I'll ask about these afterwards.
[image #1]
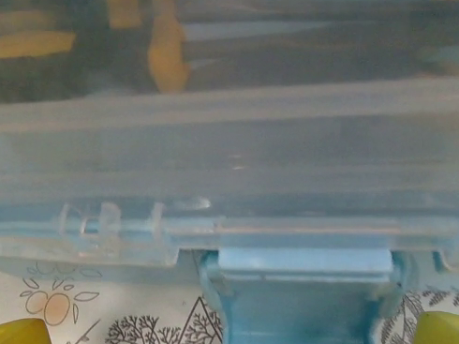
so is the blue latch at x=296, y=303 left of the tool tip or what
no
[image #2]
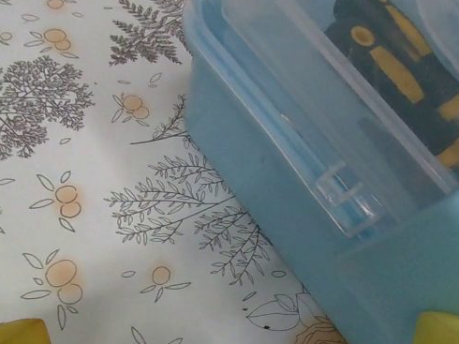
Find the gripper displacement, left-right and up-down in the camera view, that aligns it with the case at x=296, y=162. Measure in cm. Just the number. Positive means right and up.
[+2.3, +2.9]
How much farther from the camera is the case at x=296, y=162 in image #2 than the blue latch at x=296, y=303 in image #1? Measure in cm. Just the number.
5.6
